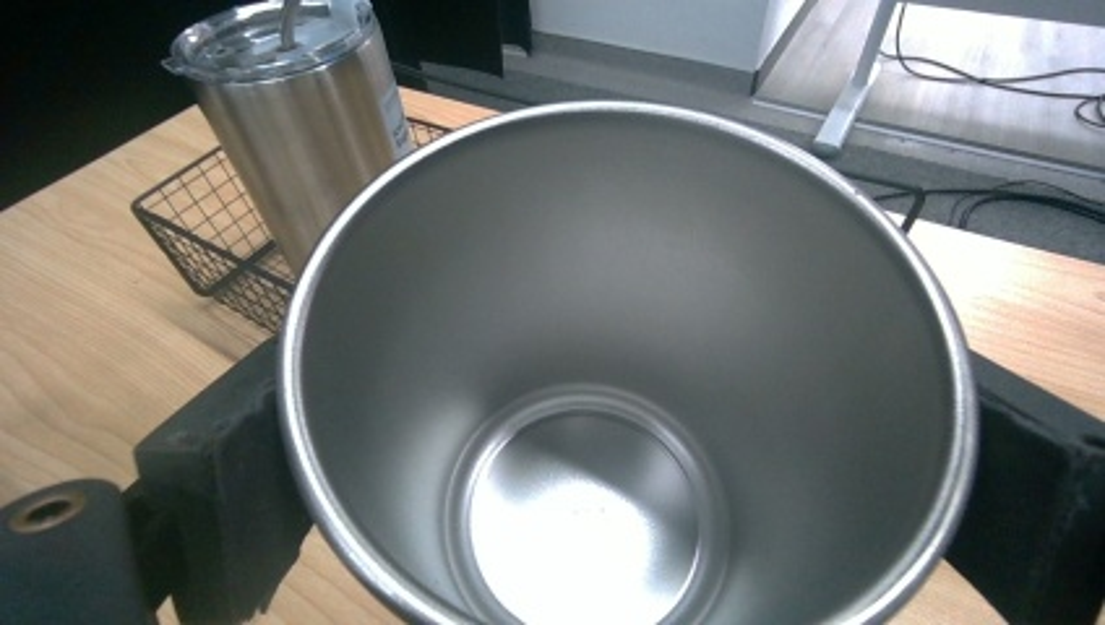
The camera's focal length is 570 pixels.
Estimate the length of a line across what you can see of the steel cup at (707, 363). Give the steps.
Physical span ≈ 8.0 cm
Opposite edges: (280, 363), (968, 363)
Span in the image = 968 - 280 = 688 px
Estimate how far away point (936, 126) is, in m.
1.552
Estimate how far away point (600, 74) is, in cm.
185.6
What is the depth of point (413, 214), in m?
0.084
